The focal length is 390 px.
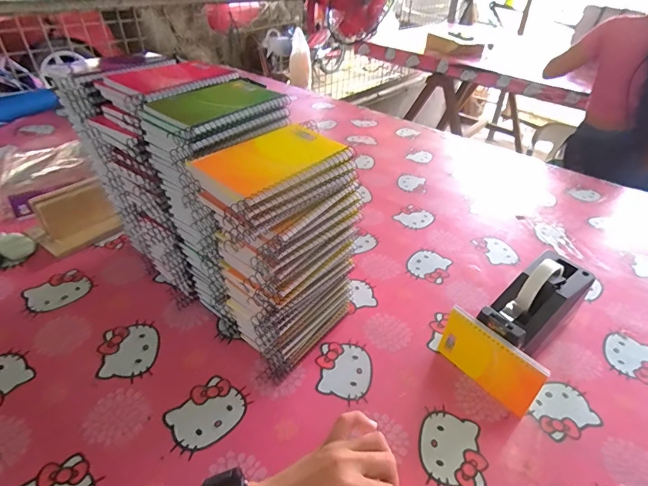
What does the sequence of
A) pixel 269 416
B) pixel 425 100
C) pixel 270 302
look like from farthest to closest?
pixel 425 100
pixel 269 416
pixel 270 302

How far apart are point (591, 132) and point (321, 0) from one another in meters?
1.327

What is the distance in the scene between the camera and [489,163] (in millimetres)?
1013

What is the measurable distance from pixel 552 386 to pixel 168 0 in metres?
1.642

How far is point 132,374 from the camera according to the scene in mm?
507

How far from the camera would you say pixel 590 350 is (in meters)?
0.522

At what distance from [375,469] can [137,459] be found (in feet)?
0.850

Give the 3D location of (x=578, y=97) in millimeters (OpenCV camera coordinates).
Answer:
(1129, -644, 1632)

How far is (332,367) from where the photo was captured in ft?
1.677

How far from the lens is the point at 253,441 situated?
438mm

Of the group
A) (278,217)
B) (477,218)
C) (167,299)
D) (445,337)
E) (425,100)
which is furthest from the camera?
(425,100)

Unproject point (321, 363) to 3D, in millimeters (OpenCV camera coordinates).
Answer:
(-2, 157, 515)

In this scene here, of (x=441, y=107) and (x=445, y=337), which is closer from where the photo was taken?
(x=445, y=337)

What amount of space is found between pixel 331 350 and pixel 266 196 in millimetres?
273

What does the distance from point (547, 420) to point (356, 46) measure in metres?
2.137

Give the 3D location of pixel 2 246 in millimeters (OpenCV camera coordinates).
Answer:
(-490, 5, 659)

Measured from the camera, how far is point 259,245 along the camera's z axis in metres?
0.350

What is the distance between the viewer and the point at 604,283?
631 millimetres

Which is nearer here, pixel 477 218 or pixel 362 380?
pixel 362 380

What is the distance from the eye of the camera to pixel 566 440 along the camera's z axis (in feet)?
1.398

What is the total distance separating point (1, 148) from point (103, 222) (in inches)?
17.54

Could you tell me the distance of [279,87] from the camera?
4.537ft

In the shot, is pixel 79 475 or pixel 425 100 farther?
pixel 425 100
